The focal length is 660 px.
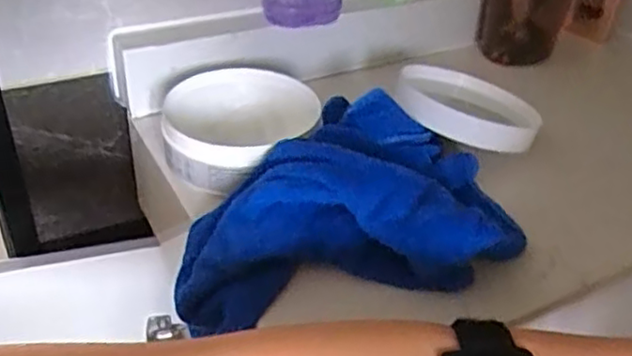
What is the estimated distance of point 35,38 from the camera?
451 millimetres

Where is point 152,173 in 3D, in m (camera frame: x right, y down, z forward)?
(-0.130, -0.004, 0.528)

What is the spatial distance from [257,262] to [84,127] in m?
0.224

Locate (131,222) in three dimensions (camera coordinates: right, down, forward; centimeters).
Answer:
(-15.4, 3.7, 55.6)

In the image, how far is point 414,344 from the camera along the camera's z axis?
0.818ft

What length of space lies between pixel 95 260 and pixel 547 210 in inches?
13.33

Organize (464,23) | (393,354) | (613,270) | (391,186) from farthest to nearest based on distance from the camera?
(464,23) → (613,270) → (391,186) → (393,354)

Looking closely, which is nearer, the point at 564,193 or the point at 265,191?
the point at 265,191

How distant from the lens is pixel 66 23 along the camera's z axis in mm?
455

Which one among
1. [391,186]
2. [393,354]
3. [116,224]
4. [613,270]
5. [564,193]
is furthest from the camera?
[116,224]

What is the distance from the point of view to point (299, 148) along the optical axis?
374mm

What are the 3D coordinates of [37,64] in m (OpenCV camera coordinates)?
(-0.192, -0.078, 0.460)

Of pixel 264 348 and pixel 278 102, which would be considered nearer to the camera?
pixel 264 348

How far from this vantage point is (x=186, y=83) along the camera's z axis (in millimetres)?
457

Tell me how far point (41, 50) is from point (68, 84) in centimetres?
3.0

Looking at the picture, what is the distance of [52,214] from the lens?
527mm

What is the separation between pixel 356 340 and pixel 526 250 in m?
0.170

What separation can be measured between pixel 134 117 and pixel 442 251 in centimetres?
25.5

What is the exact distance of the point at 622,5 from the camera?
61.2 centimetres

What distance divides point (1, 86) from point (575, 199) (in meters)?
0.392

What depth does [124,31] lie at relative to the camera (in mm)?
473

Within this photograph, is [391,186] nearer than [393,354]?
No

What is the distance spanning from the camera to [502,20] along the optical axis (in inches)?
22.29
